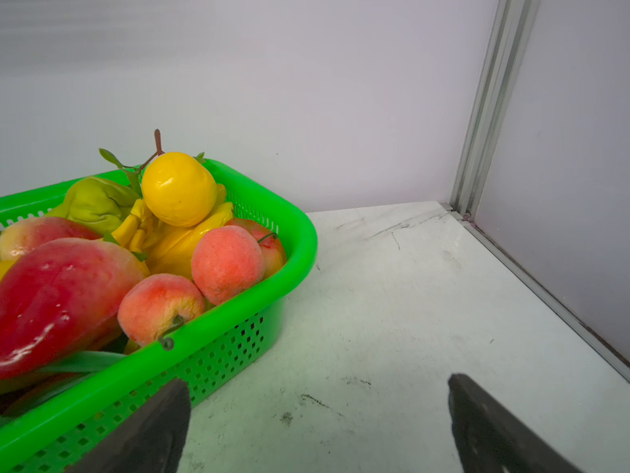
Which way, left or right, should the green basket @ column 292, row 268 be dragged across the image to reach the fake fruits?
A: left
B: right
Answer: A
Say the robot moves its gripper 100 mm forward in the direction it's pointing. Would the fingertips end up past where they'd be level with the green basket @ column 292, row 268?
A: Yes
B: No
Answer: A
